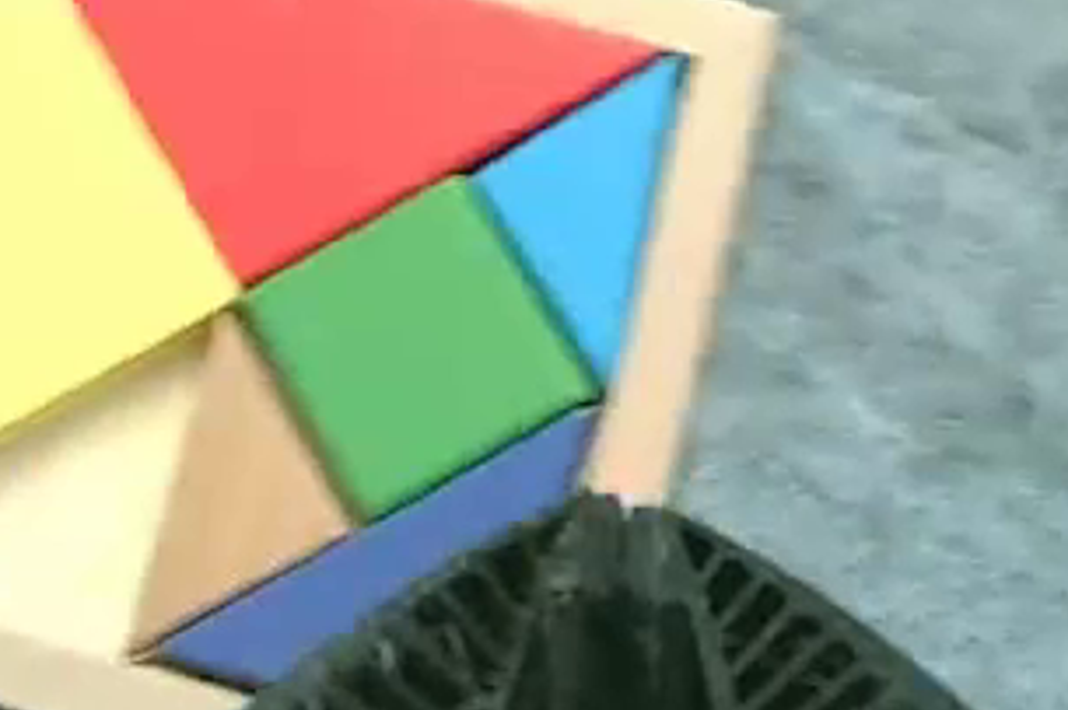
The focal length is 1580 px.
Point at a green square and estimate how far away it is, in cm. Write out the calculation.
Location: (414, 344)
Endpoints: (350, 231), (479, 460)
Span in pixels = √((479 − 350)² + (460 − 231)²) = 263 px
Physical span ≈ 3.5 cm
Distance = focal length × physical span / span in pixels = 1580 × 3.5 / 263 = 21.0 cm
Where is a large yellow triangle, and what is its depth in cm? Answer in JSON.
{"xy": [47, 250], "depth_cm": 21.3}
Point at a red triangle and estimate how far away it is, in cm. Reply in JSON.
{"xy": [306, 85], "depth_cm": 21.6}
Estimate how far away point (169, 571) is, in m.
0.21
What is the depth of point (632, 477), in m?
0.21
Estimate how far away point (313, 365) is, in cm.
21.0
